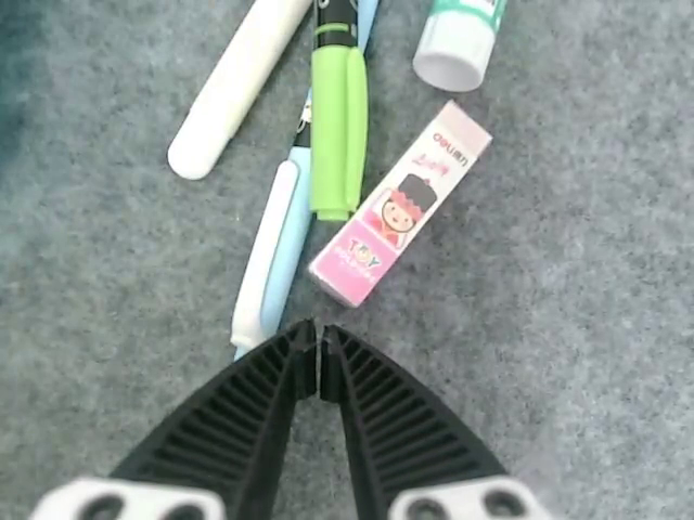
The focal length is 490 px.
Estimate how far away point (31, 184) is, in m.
0.120
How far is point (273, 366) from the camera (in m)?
0.109
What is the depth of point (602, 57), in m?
0.157
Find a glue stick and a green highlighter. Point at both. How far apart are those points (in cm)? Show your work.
Glue stick: pixel (461, 44), depth ≈ 12.6 cm
Green highlighter: pixel (338, 120), depth ≈ 11.5 cm
Gap in the image plane ≈ 3.8 cm
Depth gap = 12.6 − 11.5 = 1.1 cm
Straight-line distance = √(gap in the image plane² + depth gap²) = √(3.8² + 1.1²) = 4.0 cm
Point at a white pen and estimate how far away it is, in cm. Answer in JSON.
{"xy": [233, 91], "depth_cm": 12.4}
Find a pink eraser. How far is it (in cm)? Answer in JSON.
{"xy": [401, 207], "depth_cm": 12.4}
